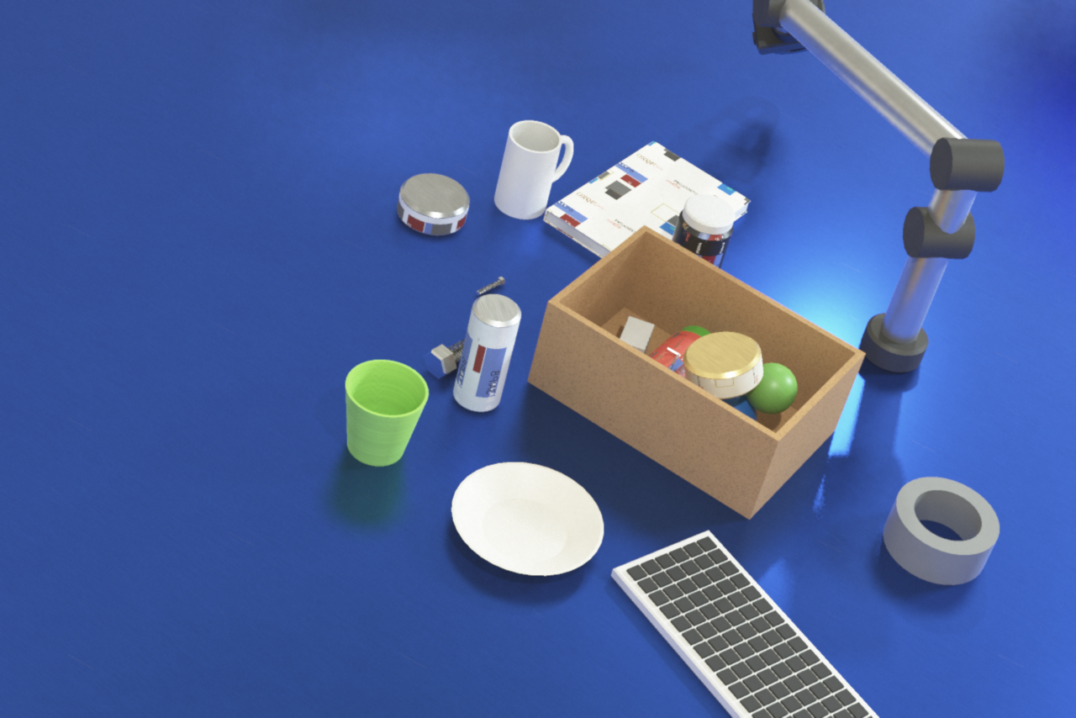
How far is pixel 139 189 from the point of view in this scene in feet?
8.326

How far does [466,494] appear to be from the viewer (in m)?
2.241

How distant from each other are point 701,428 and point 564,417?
17.1 cm

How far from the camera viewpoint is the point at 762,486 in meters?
2.288

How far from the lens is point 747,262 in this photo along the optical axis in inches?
104.78

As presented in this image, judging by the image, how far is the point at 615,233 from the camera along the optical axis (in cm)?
262.4

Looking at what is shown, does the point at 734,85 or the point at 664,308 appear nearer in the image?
the point at 664,308

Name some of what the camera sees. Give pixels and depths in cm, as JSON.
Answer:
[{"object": "bolt", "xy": [491, 286], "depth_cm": 252.0}]

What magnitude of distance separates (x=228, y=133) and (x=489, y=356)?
555mm

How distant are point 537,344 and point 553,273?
210 millimetres

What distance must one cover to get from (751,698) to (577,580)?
0.728ft

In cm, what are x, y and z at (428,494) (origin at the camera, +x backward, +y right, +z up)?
(-225.5, -11.6, -14.3)

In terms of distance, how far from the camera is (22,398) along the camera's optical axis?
2245mm

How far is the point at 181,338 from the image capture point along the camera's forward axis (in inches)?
92.94

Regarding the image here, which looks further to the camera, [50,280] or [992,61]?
[992,61]

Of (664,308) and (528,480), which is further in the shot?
(664,308)

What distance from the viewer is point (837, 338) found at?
94.11 inches

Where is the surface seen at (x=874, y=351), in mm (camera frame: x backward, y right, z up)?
(-2547, 401, 9)
